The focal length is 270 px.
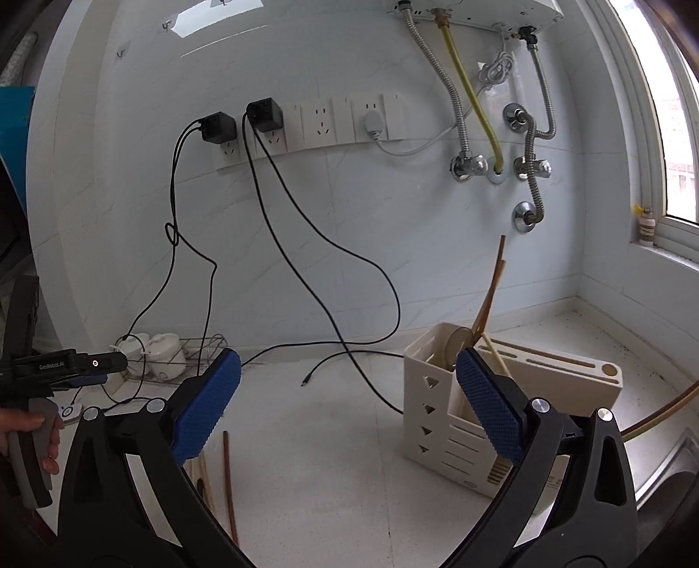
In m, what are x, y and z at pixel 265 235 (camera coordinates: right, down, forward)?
(-0.149, -0.074, 0.470)

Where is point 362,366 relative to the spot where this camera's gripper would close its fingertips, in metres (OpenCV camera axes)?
(0.027, 0.137, 0.366)

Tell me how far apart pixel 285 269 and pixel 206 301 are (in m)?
0.194

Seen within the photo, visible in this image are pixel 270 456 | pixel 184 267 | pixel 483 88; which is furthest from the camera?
pixel 184 267

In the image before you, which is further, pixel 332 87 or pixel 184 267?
pixel 184 267

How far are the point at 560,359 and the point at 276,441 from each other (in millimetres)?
376

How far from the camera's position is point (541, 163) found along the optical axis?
13.78 inches

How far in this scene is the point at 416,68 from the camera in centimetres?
36.9

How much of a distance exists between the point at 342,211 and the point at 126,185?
49.9 centimetres

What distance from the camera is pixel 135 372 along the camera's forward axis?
44.5 cm

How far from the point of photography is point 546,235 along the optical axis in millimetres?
469

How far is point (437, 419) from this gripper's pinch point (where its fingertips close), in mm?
166

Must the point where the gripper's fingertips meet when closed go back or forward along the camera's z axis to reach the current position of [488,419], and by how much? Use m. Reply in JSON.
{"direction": "back", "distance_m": 0.053}

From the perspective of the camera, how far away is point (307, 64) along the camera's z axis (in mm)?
367

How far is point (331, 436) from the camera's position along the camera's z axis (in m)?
0.337

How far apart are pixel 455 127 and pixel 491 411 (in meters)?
0.478

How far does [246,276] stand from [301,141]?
271mm

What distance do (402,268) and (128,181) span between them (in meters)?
0.626

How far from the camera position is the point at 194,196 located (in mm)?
442

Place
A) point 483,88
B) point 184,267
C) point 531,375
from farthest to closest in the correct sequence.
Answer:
1. point 184,267
2. point 483,88
3. point 531,375

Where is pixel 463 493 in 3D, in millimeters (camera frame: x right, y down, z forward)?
(134, 252, 212)

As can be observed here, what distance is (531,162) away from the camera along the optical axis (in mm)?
347

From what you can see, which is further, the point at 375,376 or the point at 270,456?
the point at 375,376

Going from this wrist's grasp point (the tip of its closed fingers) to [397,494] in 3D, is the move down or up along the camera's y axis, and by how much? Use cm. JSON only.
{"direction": "down", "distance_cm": 21.8}

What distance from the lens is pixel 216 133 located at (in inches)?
13.43

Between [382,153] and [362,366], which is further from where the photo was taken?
[362,366]

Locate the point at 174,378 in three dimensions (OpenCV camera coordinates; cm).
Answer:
(-38.3, 22.7, 47.0)
